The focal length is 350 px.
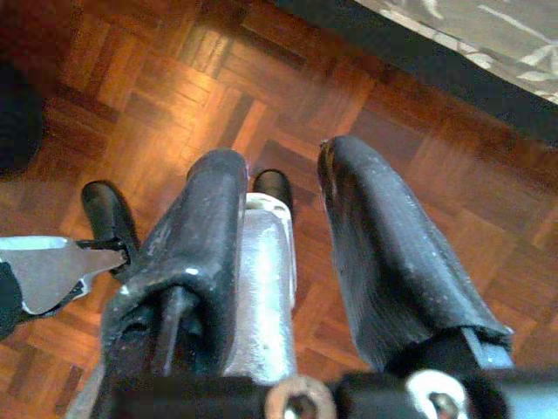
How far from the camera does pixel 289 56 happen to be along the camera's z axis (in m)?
0.627

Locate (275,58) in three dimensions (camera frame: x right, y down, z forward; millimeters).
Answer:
(1, -267, 627)

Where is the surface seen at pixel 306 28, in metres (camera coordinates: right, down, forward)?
(0.057, -0.318, 0.616)

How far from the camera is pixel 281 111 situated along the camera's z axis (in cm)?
64.3

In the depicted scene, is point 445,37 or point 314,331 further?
point 314,331

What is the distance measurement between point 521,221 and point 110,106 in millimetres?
829

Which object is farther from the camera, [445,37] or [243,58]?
[243,58]

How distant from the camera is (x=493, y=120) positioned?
64.1 centimetres

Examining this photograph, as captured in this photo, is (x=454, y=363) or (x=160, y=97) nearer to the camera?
(x=454, y=363)

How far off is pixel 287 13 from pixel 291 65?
0.087m

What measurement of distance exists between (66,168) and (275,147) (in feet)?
1.331

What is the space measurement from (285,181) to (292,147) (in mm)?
66

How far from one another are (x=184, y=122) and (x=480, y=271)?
0.659 metres

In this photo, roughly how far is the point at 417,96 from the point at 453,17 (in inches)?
10.18

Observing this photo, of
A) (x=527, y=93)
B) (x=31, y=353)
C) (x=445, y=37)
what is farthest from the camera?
(x=31, y=353)

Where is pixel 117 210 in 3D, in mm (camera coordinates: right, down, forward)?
(-291, 9, 640)

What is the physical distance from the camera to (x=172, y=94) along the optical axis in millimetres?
642

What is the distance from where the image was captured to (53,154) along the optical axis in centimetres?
66.4

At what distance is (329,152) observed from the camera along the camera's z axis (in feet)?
0.294

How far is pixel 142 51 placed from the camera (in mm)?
632

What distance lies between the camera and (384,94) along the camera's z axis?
637 mm

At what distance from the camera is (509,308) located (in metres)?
0.708

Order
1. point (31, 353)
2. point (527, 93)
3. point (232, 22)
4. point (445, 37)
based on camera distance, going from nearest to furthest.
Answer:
point (445, 37) < point (527, 93) < point (232, 22) < point (31, 353)
